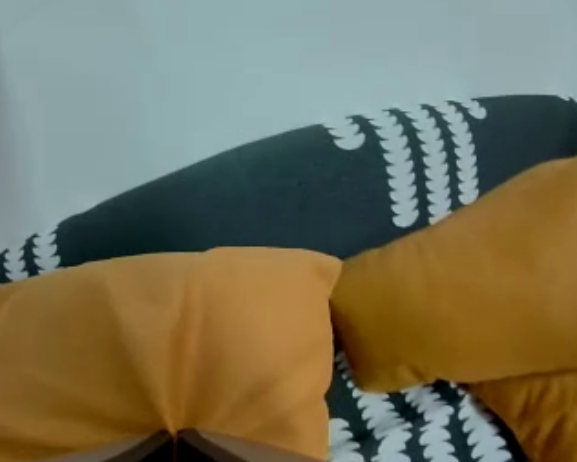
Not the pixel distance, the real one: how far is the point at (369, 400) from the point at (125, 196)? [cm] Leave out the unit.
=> 44
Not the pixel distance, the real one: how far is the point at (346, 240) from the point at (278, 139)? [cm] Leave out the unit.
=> 17
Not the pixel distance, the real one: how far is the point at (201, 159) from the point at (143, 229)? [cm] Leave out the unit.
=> 13
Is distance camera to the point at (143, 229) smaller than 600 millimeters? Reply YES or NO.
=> YES.
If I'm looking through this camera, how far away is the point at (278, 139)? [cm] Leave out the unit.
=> 40
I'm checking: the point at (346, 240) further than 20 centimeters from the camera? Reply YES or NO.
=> YES.
